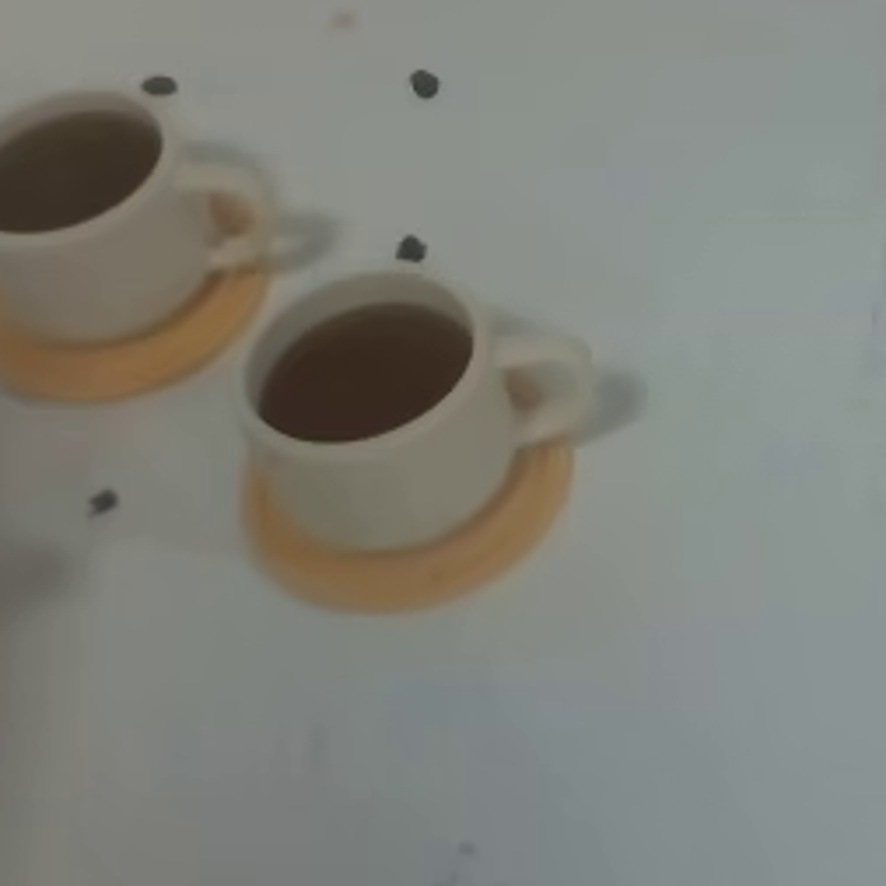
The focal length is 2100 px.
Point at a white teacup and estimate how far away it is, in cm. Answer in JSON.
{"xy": [404, 439], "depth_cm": 42.1}
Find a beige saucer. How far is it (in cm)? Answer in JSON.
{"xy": [36, 369], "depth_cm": 50.1}
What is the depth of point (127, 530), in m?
0.471
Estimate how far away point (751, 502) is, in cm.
45.3
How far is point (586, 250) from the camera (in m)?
0.511
